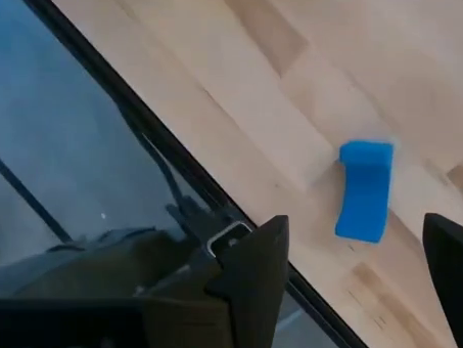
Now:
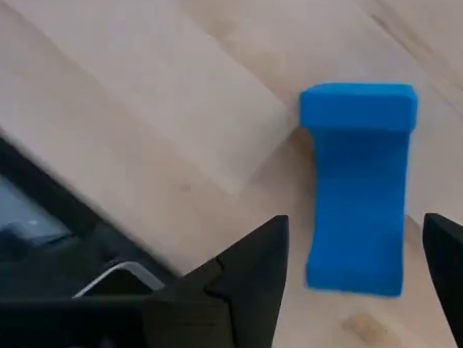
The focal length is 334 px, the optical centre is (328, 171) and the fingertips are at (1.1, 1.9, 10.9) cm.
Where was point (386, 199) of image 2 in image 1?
[377, 196]
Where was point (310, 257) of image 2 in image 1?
[338, 222]
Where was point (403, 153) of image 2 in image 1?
[388, 175]
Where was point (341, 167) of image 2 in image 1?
[357, 179]
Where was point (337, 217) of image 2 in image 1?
[353, 203]
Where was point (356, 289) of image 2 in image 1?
[359, 235]
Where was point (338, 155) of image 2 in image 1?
[356, 174]
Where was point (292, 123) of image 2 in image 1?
[335, 157]
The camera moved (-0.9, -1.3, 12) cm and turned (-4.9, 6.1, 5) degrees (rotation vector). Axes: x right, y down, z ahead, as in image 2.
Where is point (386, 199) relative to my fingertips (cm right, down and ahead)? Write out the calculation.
Match in image 1: (377, 196)
Lens distortion: small
Corrected for the turn = (377, 196) rotated by (4.9, -6.1, -5) degrees = (342, 165)
Shift in x = 342 - 386 = -44 px
Pixels from centre = 342 - 328 = 14 px
Depth = (focal length * move right - pixels from centre * move ahead) / shift = (334 * (-0.9) - 14 * 12) / (-44) = (-300.6 - 168) / (-44) = -468.6 / (-44) = 10.7 cm
Right of the camera = (x - centre x) * depth / focal length = (386 - 328) * 10.7 / 334 = 1.9 cm
Down from the camera = (y - centre y) * depth / focal length = (199 - 171) * 10.7 / 334 = 0.9 cm
From the fingertips = (right, down, depth) - fingertips = (1.9, 0.9, 10.7) - (1.1, 1.9, 10.9) = (0.8, -1.0, -0.2) cm
If I closed now, would that point be between the fingertips? yes
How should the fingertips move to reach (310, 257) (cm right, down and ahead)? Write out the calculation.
Match in image 1: (338, 222)
Lens distortion: small
Corrected for the turn = (338, 222) rotated by (4.9, -6.1, -5) degrees = (306, 194)
Shift in y = 194 - 257 = -63 px
Pixels from centre = 194 - 171 = 23 px
Depth = (focal length * move down - pixels from centre * move ahead) / shift = (334 * (-1.3) - 23 * 12) / (-63) = (-434.2 - 276) / (-63) = -710.2 / (-63) = 11.3 cm
Right of the camera = (x - centre x) * depth / focal length = (310 - 328) * 11.3 / 334 = -0.6 cm
Down from the camera = (y - centre y) * depth / focal length = (257 - 171) * 11.3 / 334 = 2.9 cm
From the fingertips = (right, down, depth) - fingertips = (-0.6, 2.9, 11.3) - (1.1, 1.9, 10.9) = (-1.7, 1.0, 0.4) cm
If I closed now, would that point be between the fingertips? maybe
